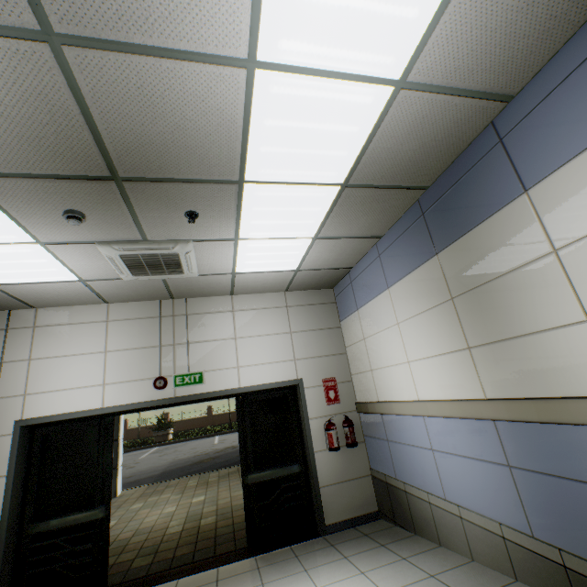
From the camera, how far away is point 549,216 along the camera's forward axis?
206cm

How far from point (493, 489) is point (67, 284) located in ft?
17.7

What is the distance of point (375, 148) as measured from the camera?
249 centimetres

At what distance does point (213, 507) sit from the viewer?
6293 millimetres

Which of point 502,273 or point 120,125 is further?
point 502,273

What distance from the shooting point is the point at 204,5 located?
4.71 feet

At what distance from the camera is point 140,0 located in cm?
139

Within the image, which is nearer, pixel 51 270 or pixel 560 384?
pixel 560 384

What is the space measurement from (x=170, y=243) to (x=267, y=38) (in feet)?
7.59

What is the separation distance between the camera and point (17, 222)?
2.71 m

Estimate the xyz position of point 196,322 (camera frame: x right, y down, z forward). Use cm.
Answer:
(-167, 50, 507)

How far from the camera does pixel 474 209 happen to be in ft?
8.66

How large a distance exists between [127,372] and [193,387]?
103 cm

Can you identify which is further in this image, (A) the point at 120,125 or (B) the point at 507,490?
(B) the point at 507,490

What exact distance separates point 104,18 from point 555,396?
3548 mm

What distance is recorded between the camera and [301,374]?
515 centimetres

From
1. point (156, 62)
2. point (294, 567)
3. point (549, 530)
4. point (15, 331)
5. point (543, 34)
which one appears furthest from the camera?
point (15, 331)

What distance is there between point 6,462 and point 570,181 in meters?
6.66

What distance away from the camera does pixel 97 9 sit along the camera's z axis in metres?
1.39

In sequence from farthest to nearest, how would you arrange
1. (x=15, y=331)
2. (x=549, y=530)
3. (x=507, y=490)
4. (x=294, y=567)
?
(x=15, y=331) → (x=294, y=567) → (x=507, y=490) → (x=549, y=530)

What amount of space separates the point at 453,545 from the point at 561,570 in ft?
4.10

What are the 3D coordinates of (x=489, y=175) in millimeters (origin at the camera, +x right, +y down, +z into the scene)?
(1654, -995, 2479)

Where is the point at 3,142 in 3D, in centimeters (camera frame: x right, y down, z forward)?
(-192, -100, 195)
